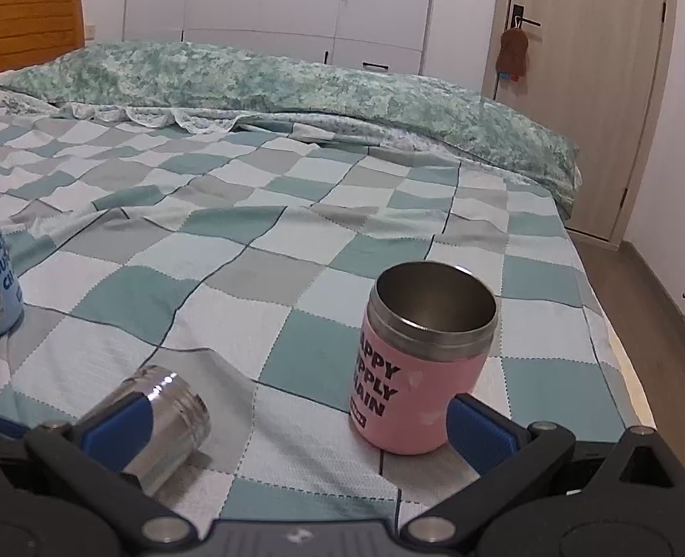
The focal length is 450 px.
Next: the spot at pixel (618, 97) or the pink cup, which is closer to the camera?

the pink cup

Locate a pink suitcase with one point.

not in the image

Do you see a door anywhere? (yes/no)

yes

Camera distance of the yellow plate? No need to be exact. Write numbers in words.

no yellow plate visible

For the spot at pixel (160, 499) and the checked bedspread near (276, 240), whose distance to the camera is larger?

the checked bedspread near (276, 240)

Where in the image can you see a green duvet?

(300, 88)

